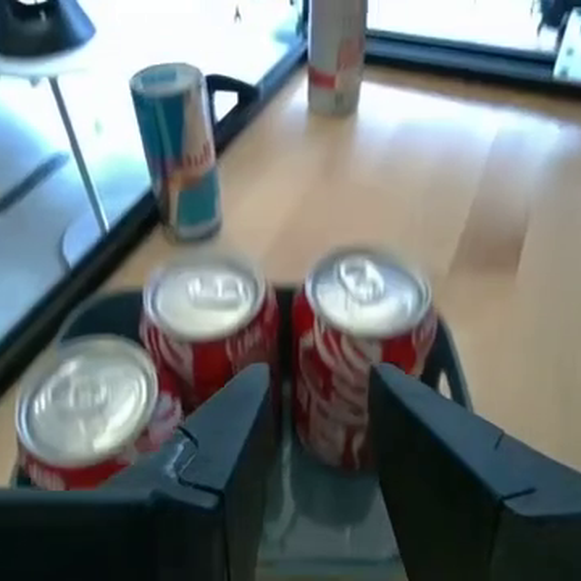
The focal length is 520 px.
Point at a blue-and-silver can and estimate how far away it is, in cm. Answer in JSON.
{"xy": [178, 131], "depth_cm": 36.3}
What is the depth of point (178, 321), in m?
0.222
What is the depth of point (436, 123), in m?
0.544
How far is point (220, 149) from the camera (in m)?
0.525
